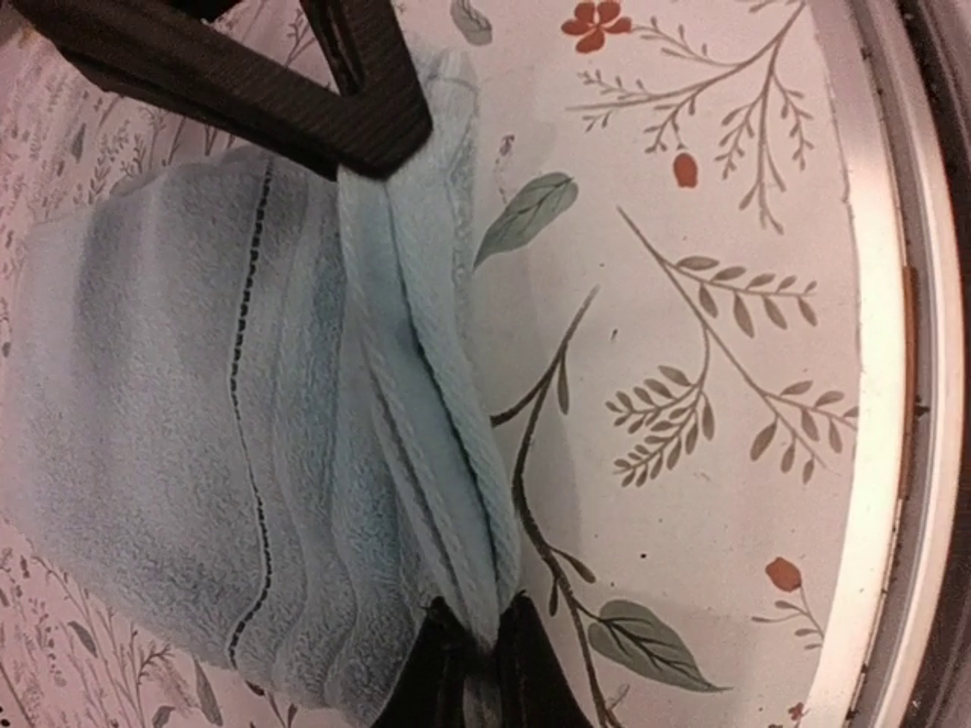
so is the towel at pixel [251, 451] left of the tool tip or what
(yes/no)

yes

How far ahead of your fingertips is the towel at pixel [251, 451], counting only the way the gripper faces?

around 4.2 centimeters

